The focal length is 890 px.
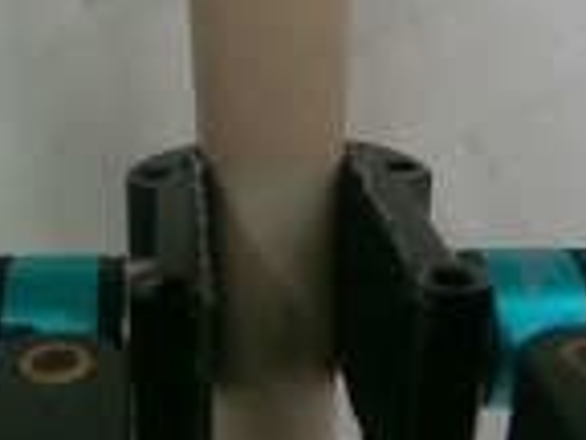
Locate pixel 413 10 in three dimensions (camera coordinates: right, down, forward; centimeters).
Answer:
(1.7, -3.0, 12.9)

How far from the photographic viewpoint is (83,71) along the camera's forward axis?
0.124m

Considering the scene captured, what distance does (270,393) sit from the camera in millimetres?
92

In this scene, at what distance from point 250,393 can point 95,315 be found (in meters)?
0.022

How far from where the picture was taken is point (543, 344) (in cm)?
7.1

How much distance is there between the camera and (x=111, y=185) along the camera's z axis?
0.123 metres

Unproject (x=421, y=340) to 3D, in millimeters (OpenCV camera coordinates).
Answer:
(10, 9, 72)

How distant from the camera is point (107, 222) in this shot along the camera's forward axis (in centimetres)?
12.3

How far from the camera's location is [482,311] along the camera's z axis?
72mm

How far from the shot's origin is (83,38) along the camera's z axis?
124 millimetres

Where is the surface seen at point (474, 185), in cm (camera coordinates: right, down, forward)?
(2.5, -0.5, 12.8)

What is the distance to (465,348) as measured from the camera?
73mm

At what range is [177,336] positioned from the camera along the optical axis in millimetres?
73
